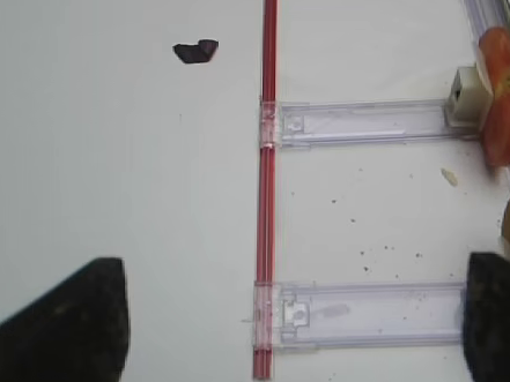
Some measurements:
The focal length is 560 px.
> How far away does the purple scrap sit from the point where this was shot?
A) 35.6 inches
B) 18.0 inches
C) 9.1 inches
B)
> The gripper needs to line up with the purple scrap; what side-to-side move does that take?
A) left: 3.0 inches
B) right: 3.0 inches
A)
